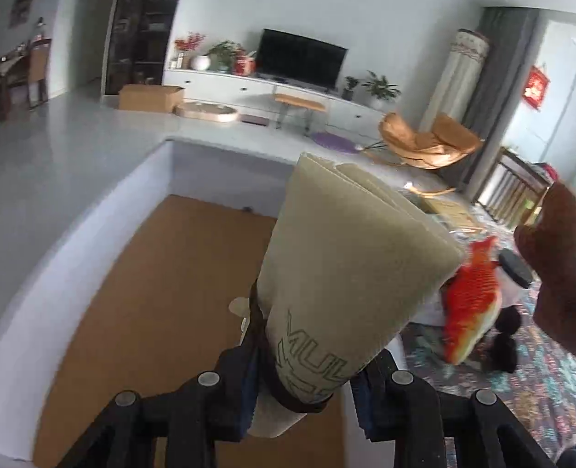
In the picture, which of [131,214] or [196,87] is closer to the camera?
[131,214]

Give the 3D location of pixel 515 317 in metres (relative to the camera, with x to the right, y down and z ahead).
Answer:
(0.360, 0.127, 0.328)

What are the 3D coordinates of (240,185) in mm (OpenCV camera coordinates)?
(-75, -77, 443)

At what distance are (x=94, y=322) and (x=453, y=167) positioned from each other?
10.540 ft

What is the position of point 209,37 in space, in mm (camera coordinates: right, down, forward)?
(-852, -2087, 2386)

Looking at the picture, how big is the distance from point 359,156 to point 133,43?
272.8 centimetres

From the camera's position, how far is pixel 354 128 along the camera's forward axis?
2.817 m

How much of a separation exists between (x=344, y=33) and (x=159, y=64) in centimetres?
194.8

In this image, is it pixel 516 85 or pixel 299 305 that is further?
pixel 516 85

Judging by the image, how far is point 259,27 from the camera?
2.363m

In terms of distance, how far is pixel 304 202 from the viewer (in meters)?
0.083

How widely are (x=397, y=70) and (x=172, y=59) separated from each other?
7.957 feet

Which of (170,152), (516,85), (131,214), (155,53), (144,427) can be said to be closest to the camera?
(144,427)

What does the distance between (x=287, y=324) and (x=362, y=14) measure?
3282 mm

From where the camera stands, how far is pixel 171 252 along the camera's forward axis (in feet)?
1.141

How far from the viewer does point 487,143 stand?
2.297 meters

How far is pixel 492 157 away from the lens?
88.95 inches

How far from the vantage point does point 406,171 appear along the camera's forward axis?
2.530 metres

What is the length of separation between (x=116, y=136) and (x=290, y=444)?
2353mm

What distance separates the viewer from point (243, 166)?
1.401 ft

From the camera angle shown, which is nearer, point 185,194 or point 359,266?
point 359,266

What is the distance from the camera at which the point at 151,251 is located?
33.9cm

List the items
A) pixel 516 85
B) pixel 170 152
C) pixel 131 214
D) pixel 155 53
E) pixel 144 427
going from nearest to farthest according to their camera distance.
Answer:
pixel 144 427
pixel 131 214
pixel 170 152
pixel 516 85
pixel 155 53
